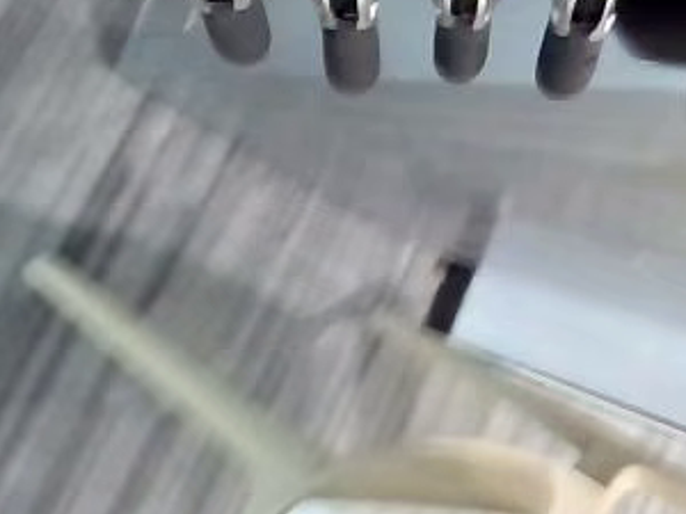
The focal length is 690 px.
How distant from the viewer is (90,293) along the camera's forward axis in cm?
50.8

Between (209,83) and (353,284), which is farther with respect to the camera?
(353,284)

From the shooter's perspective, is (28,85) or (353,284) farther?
(353,284)

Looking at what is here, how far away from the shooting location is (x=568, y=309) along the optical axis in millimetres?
801

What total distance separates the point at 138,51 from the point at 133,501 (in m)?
0.480

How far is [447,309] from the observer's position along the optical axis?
933mm

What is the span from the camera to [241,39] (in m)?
0.179

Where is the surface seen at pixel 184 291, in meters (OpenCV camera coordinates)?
(-0.169, 0.034, 0.775)

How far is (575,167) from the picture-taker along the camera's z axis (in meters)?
0.443

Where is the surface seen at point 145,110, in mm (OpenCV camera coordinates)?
(-192, -145, 691)

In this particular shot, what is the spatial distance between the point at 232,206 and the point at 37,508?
346 millimetres

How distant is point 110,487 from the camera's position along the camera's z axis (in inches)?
30.93

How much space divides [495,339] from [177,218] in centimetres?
40.6

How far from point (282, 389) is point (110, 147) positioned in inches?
15.14

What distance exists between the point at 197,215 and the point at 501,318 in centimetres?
38.6

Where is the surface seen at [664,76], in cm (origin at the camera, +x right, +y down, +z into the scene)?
(14.7, -8.2, 29.5)

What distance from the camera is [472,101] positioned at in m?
0.404

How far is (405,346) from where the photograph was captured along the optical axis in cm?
103.8

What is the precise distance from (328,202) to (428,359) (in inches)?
12.36

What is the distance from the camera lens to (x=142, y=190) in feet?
2.336
